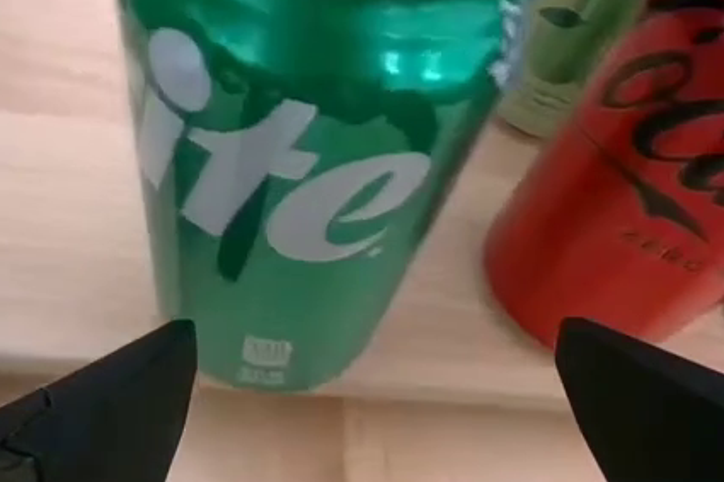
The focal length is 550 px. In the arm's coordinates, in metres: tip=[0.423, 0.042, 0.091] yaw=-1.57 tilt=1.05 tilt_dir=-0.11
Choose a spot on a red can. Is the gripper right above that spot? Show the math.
Red can: pixel (677, 155)
Where the gripper would land: (309, 480)
Gap right in the picture ≈ 0.058 m
Gap up in the picture ≈ 0.034 m
Picture right, in the arm's axes = (cos(yaw), sin(yaw)) = (cos(-1.57), sin(-1.57)) = (0.001, -1.000)
Picture up, in the arm's axes = (-sin(yaw), cos(yaw)) = (1.000, 0.001)
Move = gap right × picture right + gap up × picture up = 0.058 × (0.001, -1.000) + 0.034 × (1.000, 0.001) = (0.034, -0.058) m
New position = tip + move = (0.423, 0.042) + (0.034, -0.058) = (0.457, -0.016) m
Length of the move = √(0.034² + (-0.058)²) = 0.067 m
Lined up (within 0.02 m)? 0.067 ≥ 0.02, so no
